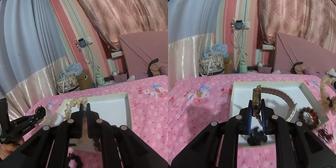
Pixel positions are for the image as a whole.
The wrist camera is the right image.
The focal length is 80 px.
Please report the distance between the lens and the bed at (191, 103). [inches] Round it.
9
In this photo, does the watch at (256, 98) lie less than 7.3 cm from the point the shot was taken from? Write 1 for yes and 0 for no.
0
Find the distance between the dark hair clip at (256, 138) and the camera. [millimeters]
145
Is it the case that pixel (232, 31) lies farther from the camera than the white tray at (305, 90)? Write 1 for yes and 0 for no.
1
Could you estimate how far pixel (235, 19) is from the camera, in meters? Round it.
0.72
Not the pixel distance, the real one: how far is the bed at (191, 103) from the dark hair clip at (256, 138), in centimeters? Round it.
25
